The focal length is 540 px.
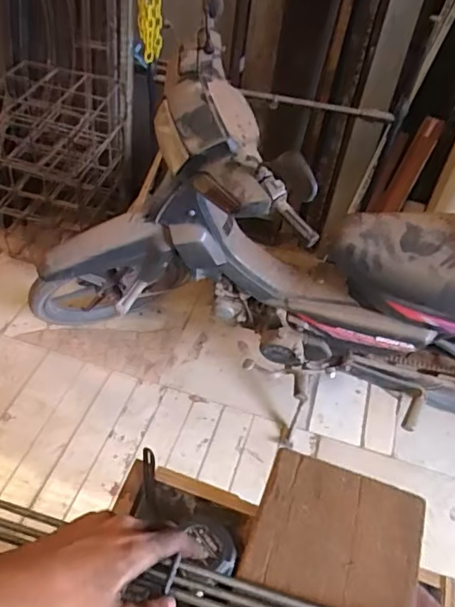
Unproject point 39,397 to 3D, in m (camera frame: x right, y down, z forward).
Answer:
(-0.641, 0.319, 1.781)

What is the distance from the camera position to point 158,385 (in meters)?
1.839

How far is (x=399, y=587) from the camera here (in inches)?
16.75

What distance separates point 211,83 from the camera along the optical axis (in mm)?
1177

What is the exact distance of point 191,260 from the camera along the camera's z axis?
1.488 metres

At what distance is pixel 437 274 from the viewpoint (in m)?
1.304

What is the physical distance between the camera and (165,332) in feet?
6.651

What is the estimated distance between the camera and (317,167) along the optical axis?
7.242 ft

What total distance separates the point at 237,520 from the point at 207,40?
1.044 meters

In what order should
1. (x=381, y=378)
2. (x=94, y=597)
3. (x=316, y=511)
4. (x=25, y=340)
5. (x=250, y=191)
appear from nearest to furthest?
(x=94, y=597), (x=316, y=511), (x=250, y=191), (x=381, y=378), (x=25, y=340)

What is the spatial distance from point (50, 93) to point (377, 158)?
1306mm

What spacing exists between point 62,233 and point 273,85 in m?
1.214

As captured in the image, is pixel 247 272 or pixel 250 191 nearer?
pixel 250 191

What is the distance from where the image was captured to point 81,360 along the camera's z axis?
1907 millimetres

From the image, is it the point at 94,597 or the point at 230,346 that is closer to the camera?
the point at 94,597

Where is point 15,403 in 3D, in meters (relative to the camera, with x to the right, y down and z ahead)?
(-0.714, 0.334, 1.754)

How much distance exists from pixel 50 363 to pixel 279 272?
35.15 inches

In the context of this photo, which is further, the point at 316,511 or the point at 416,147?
the point at 416,147

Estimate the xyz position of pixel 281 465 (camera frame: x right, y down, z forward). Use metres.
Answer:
(0.048, 0.148, 0.489)

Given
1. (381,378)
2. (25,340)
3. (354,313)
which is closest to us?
(354,313)

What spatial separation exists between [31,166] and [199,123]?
113.5cm

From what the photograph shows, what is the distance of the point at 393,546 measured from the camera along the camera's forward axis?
44.8 cm

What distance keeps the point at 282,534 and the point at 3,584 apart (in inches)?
8.57
